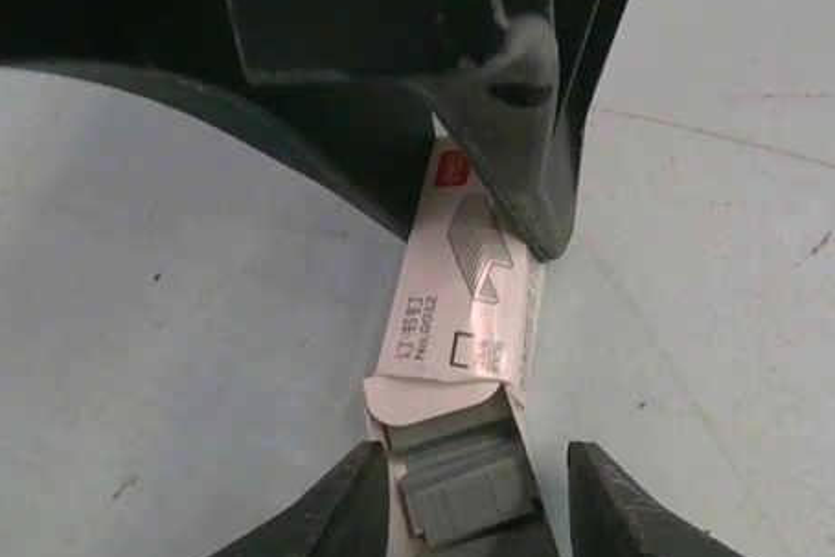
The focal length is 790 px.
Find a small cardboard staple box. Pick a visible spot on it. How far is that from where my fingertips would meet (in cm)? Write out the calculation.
Where the fingertips would meet: pixel (477, 459), depth ~ 14.9 cm
Small cardboard staple box: pixel (473, 550), depth ~ 15.2 cm
Forward = object depth - fingertip depth = 15.2 - 14.9 = 0.3 cm
Right of the fingertips ~ -0.1 cm
Down from the fingertips ~ 1.8 cm
Straight-line distance = sqrt(forward**2 + right**2 + down**2) = sqrt(0.3**2 + (-0.1)**2 + 1.8**2) = 1.8 cm
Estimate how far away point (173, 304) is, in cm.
19.7
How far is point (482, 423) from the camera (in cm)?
15.7
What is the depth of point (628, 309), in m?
0.172
